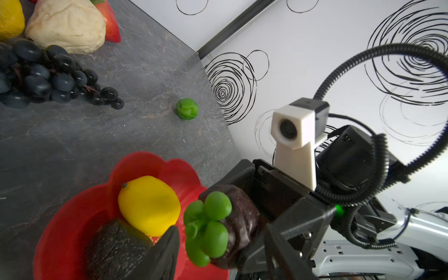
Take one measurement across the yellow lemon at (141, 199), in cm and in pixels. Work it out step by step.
Real span: about 7.9 cm
Endpoints: (123, 187), (175, 222)
Span in pixels = sqrt((175 - 123)^2 + (222 - 187)^2) = 63 px
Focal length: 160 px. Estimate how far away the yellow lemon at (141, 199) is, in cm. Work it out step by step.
Depth = focal length * real span / span in pixels = 160 * 7.9 / 63 = 20.1 cm
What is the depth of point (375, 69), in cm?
55.1
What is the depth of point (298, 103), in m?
0.148
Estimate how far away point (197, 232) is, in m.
0.109
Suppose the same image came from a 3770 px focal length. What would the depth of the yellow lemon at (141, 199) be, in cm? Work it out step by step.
Depth = focal length * real span / span in pixels = 3770 * 7.9 / 63 = 472.7 cm
